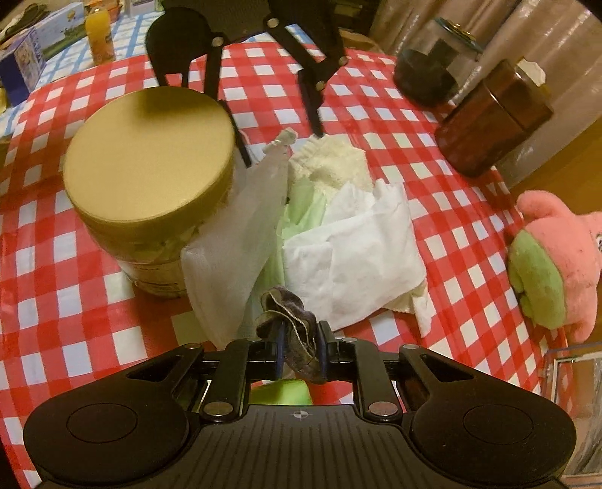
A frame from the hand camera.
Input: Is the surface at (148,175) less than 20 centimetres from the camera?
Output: yes
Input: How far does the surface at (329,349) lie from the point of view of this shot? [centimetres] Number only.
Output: 10.2
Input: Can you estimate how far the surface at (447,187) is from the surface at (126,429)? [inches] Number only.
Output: 16.0
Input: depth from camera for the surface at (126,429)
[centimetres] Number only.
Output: 4.1
